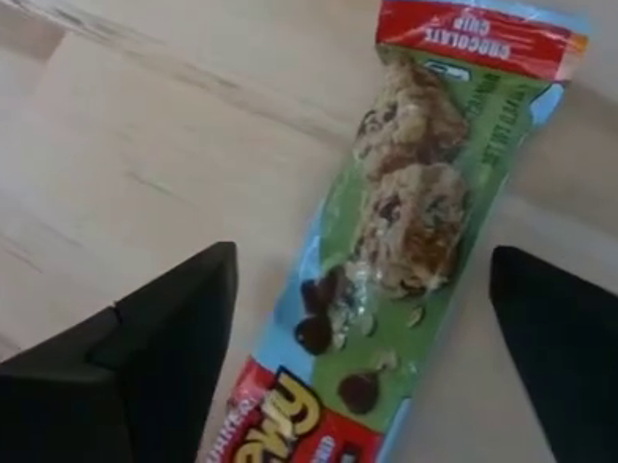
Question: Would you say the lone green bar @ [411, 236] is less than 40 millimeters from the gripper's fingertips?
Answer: yes

